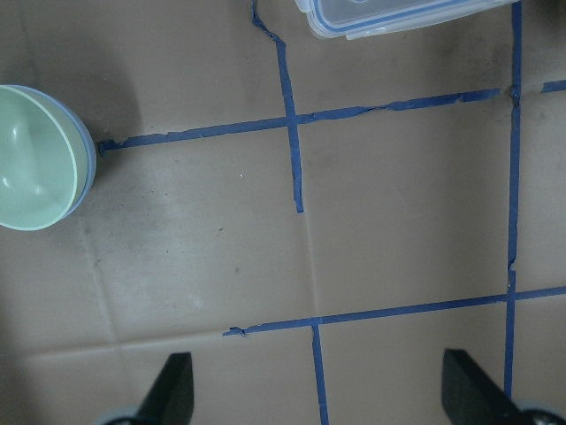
Which side would I find the blue bowl @ column 87, row 173 on relative to my fingers, left or right?
=> In the photo, the blue bowl @ column 87, row 173 is found to the left of the gripper.
Along the approach axis, how far is the blue bowl @ column 87, row 173 ahead of the jaws?
=> Moving straight along its axis, the tool tip reaches the level of the blue bowl @ column 87, row 173 after 9.2 inches.
In the tool frame, what's the up-or-down component of the offset to the blue bowl @ column 87, row 173 from the tool axis?
=> The gripper-frame vertical offset from the gripper line to the blue bowl @ column 87, row 173 comes out to 2.8 inches up.
